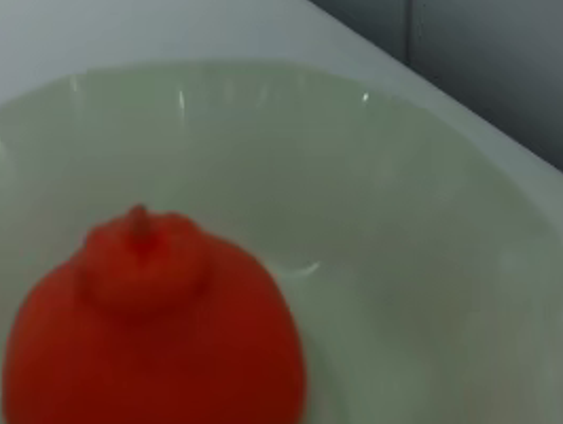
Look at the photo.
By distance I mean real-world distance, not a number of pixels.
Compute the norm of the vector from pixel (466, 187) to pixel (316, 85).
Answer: Estimated: 6.2 cm.
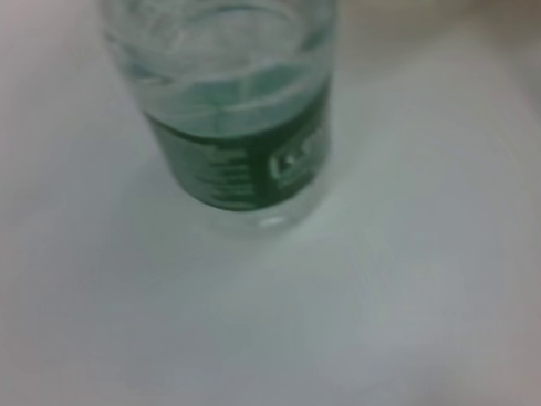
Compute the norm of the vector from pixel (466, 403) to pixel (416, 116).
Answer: Estimated: 11.2 cm.
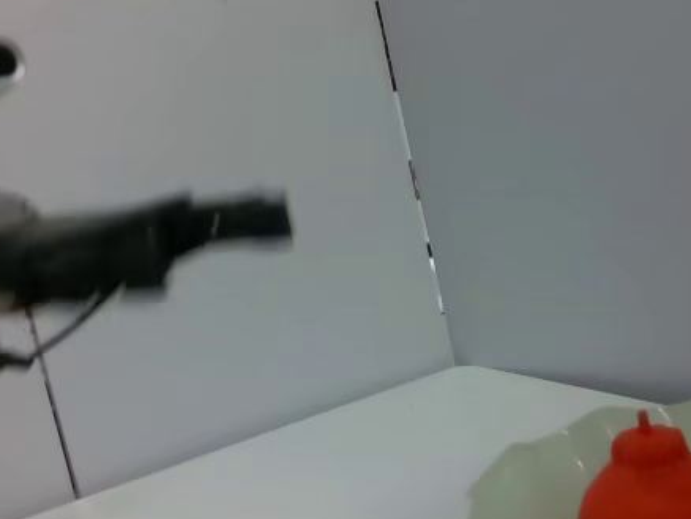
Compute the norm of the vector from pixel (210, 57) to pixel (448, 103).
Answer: Estimated: 23.5 cm.
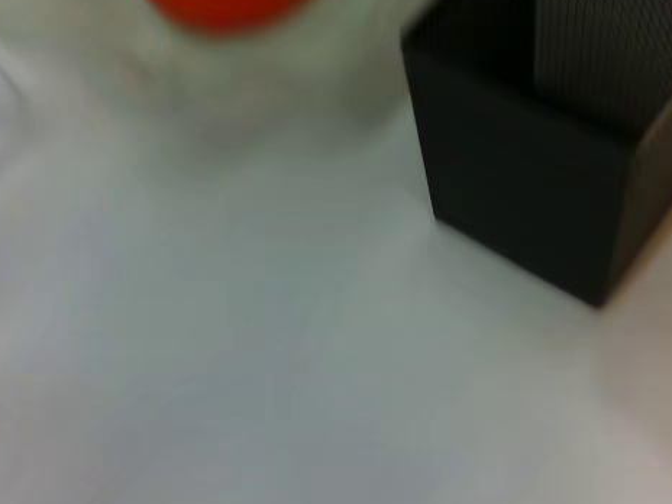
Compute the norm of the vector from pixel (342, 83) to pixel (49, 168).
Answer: Estimated: 13.3 cm.
